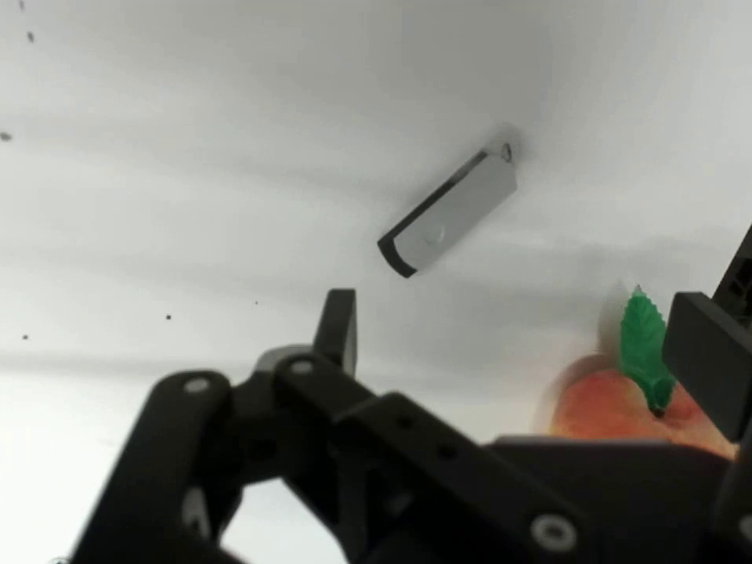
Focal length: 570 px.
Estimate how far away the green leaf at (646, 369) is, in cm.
23.4
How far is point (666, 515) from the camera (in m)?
0.08
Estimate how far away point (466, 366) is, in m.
0.25
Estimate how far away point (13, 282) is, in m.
0.18
